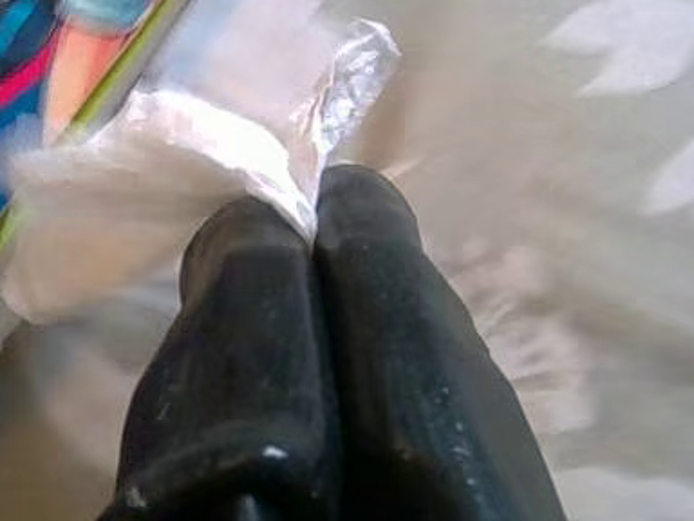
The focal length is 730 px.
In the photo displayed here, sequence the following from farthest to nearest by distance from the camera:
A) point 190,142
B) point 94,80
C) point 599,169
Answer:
point 599,169
point 94,80
point 190,142

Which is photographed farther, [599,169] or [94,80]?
[599,169]

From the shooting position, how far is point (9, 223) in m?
0.12

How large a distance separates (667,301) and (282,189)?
0.10 m

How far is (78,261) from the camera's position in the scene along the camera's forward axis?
0.12 m

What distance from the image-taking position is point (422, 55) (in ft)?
0.52

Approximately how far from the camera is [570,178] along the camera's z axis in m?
0.15

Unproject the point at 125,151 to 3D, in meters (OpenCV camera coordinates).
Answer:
(-0.032, -0.016, 0.103)

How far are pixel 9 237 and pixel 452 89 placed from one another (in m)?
0.09

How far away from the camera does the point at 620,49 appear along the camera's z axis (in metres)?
0.17

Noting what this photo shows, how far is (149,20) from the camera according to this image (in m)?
0.14

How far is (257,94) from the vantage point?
14.9 cm

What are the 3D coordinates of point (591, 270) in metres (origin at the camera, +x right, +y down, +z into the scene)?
(0.049, 0.002, 0.151)

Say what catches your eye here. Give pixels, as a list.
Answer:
- crumpled clear plastic wrapper (163, 158)

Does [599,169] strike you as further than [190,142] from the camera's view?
Yes

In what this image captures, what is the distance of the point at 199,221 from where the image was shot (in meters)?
0.10

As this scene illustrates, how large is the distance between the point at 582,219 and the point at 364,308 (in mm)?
100
